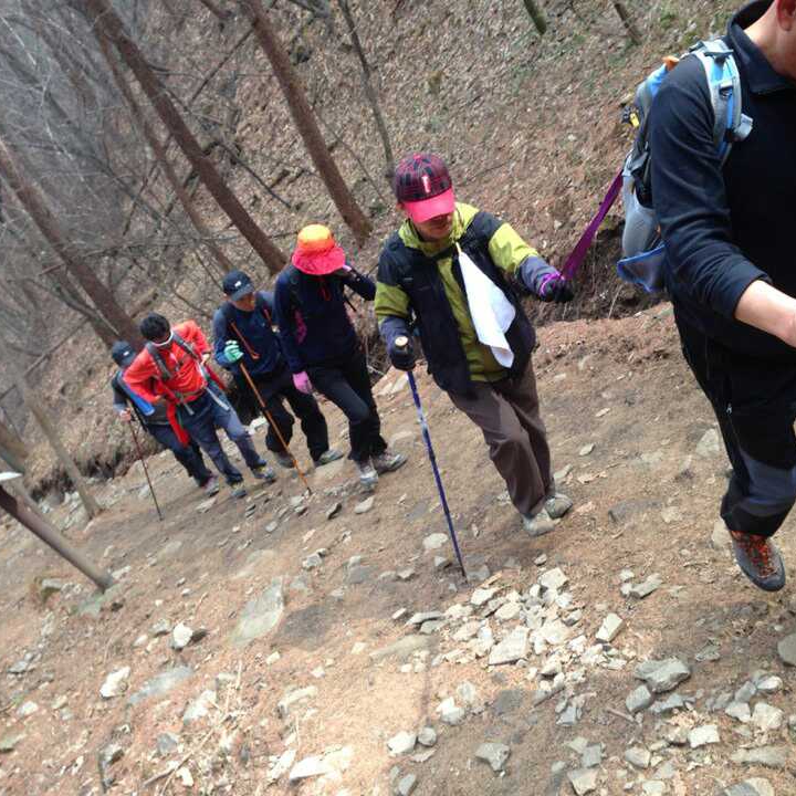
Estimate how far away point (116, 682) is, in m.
5.918
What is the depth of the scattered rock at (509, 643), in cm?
397.9
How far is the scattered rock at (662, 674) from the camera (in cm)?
327.9
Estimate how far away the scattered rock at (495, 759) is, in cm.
332.2
